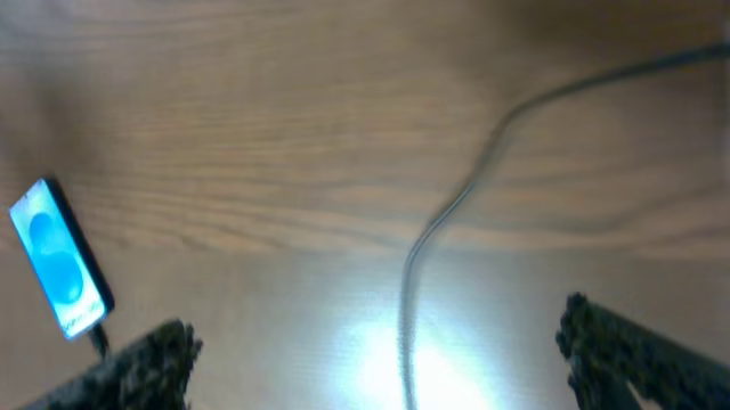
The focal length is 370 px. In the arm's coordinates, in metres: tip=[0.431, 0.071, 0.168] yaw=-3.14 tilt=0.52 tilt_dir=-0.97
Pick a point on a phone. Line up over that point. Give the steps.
Phone: at (64, 263)
Where the gripper would land: (438, 251)
Error right in the image ≈ -0.372 m
Error up in the image ≈ -0.031 m
Image right, in the arm's axes = (cos(yaw), sin(yaw)) = (cos(-3.14), sin(-3.14)) = (-1.000, -0.002)
Image up, in the arm's axes = (-sin(yaw), cos(yaw)) = (0.002, -1.000)
Move = error right × image right + error up × image up = -0.372 × (-1.000, -0.002) + (-0.031) × (0.002, -1.000) = (0.372, 0.032) m
Target = tip + move = (0.431, 0.071) + (0.372, 0.032) = (0.803, 0.103) m
Distance to move = √(0.372² + 0.032²) = 0.373 m
Lined up to begin with (within 0.02 m)? 0.373 ≥ 0.02, so no
